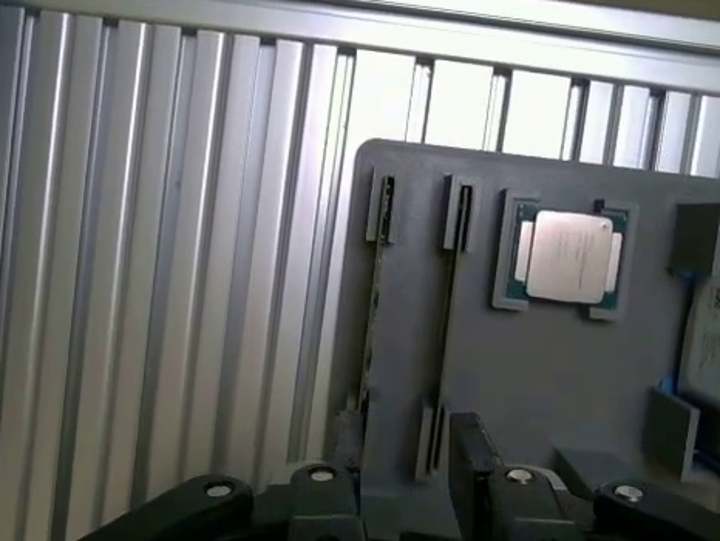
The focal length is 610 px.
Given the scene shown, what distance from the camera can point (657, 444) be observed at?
29.5 centimetres

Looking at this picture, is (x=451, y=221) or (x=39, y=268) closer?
(x=451, y=221)

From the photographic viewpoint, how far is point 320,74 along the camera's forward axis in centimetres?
30.2

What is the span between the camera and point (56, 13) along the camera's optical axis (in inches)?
11.70

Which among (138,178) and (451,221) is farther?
(138,178)

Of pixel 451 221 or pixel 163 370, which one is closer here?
pixel 451 221

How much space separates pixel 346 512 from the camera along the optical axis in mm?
94

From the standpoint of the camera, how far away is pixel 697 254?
0.278m

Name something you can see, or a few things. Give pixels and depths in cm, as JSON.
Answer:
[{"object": "ram", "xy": [445, 325], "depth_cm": 30.1}, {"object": "grey holder tray", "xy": [543, 387], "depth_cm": 30.6}]

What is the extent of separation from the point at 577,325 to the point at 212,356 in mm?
185

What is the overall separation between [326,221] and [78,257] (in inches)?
5.06

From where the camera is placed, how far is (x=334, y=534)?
88 millimetres

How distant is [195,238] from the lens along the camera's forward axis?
30.8 centimetres

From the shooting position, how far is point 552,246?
0.945 ft

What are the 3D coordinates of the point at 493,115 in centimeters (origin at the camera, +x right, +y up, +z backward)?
(6.8, 7.9, -30.7)

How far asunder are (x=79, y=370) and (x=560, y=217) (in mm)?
253

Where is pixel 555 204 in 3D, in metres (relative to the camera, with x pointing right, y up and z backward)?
(0.096, 0.033, -0.300)

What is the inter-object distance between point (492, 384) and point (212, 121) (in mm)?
193
